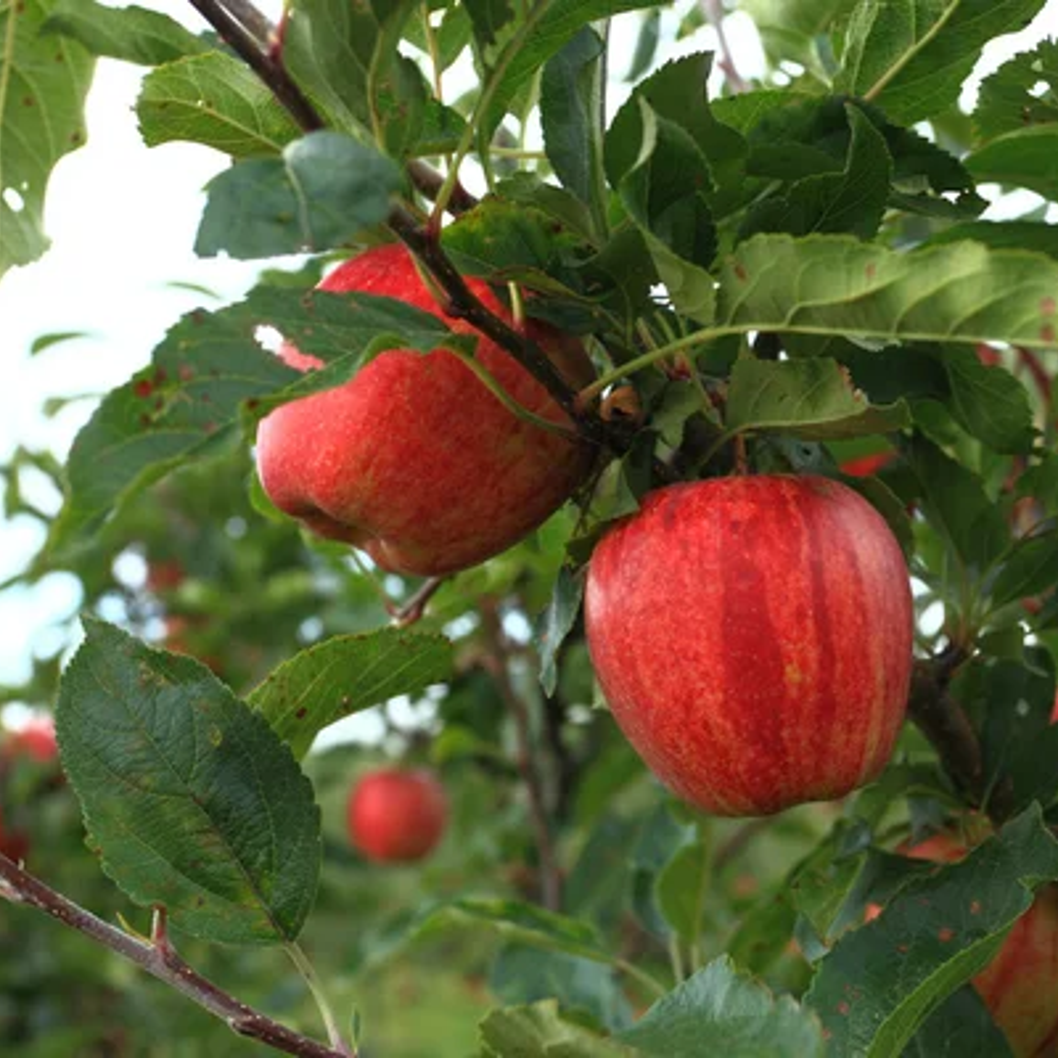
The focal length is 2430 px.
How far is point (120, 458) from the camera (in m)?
0.511
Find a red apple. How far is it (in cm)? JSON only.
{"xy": [755, 638], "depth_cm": 53.1}
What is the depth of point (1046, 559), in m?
0.626
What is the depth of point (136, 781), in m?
0.545
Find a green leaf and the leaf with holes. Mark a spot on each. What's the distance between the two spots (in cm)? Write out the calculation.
Green leaf: at (218, 387), depth: about 51.1 cm
Leaf with holes: at (186, 792), depth: about 54.8 cm
Offset across the image: about 9.0 cm
Depth offset = 54.8 - 51.1 = 3.7 cm
Total distance = sqrt(offset across the image^2 + depth offset^2) = sqrt(9.0^2 + 3.7^2) = 9.7 cm
